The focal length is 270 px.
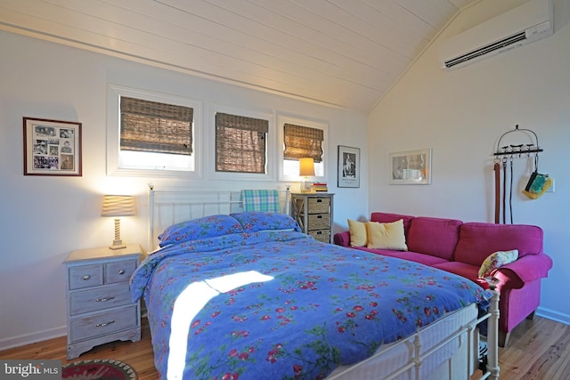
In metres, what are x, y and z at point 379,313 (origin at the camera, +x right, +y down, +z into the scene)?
(0.39, 0.51, 1.12)

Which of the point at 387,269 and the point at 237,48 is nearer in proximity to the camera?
the point at 387,269

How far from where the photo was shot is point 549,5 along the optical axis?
8.68 feet

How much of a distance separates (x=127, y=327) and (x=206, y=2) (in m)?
2.87

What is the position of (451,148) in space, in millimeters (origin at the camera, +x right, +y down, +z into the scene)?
(2166, -546, 3539)

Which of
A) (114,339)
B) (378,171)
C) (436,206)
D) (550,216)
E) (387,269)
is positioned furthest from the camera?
(378,171)

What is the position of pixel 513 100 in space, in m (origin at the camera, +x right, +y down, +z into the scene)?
(2.53, -0.99, 3.00)

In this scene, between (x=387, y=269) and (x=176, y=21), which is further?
(x=176, y=21)

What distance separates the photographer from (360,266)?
177cm

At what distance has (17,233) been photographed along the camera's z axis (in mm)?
2254

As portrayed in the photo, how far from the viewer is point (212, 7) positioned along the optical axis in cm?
244

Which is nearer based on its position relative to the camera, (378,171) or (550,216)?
(550,216)

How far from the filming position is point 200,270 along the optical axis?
170 centimetres

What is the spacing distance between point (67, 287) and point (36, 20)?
215 centimetres

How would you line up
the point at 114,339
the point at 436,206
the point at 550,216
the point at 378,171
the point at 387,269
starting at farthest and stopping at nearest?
the point at 378,171
the point at 436,206
the point at 550,216
the point at 114,339
the point at 387,269

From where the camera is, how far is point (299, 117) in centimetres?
385

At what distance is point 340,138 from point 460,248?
2.19 metres

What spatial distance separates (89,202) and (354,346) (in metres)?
2.60

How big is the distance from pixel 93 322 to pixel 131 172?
4.37 ft

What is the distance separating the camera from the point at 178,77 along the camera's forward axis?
294cm

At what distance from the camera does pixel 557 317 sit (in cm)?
266

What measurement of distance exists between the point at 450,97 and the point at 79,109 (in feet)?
13.7

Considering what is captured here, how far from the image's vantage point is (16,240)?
2.25m
